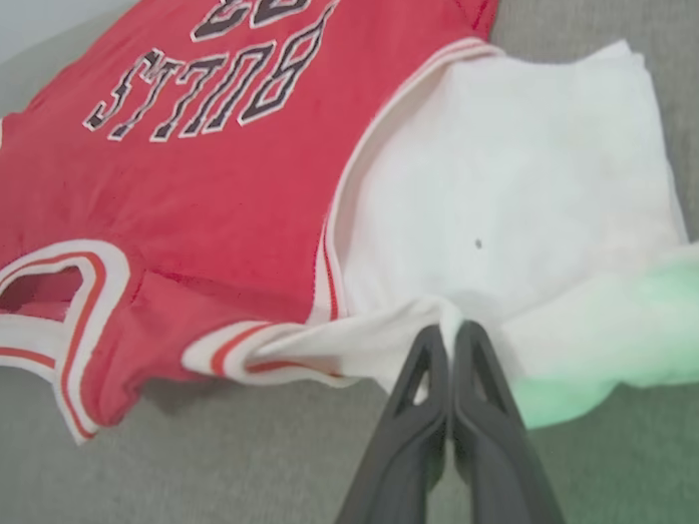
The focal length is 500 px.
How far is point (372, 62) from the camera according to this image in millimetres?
205

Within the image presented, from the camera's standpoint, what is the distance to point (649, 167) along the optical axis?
0.411 ft

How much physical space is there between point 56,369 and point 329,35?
0.586 feet

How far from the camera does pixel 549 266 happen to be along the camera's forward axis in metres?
0.13

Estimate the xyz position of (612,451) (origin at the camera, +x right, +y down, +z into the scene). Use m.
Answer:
(0.064, 0.047, 0.113)

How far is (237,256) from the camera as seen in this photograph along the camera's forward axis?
20.0 centimetres

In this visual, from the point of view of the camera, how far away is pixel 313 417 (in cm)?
16.3

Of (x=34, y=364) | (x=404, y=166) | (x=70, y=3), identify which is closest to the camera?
(x=404, y=166)

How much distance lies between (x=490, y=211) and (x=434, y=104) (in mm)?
54

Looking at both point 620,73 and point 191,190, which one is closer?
point 620,73

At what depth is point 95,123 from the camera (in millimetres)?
311

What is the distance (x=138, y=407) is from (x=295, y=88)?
0.15 metres

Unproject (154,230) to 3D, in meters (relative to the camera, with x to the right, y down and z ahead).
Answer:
(-0.083, -0.013, 0.232)

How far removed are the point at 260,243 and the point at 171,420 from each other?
72 mm

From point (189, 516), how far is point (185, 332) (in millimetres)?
62

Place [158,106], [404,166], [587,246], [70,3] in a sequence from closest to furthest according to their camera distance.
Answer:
1. [587,246]
2. [404,166]
3. [158,106]
4. [70,3]

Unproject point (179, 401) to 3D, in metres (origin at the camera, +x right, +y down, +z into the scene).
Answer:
(-0.062, 0.052, 0.198)

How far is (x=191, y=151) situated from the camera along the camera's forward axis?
24.8cm

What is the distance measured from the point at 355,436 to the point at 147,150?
189 mm

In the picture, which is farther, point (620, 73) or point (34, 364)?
point (34, 364)

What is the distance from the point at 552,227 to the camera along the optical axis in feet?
0.43

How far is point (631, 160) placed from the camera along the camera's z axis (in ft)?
0.42

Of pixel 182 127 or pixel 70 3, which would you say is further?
pixel 70 3
